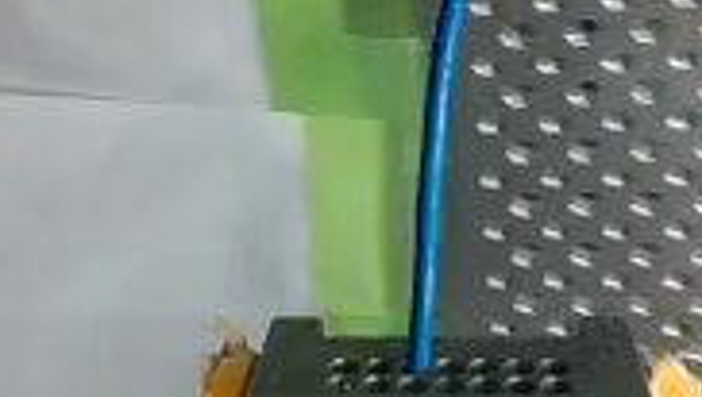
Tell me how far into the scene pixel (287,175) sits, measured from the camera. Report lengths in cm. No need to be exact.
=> Pixel (287,175) sits about 40 cm away.
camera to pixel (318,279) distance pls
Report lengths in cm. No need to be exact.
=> 42 cm.
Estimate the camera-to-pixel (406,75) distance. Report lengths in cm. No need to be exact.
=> Depth: 37 cm.
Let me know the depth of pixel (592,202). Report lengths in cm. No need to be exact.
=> It's roughly 38 cm from the lens.
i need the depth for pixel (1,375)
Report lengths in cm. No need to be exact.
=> That's 49 cm.
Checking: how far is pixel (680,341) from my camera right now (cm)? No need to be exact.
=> 40 cm.
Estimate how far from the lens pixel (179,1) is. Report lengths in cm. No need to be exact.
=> Around 37 cm.
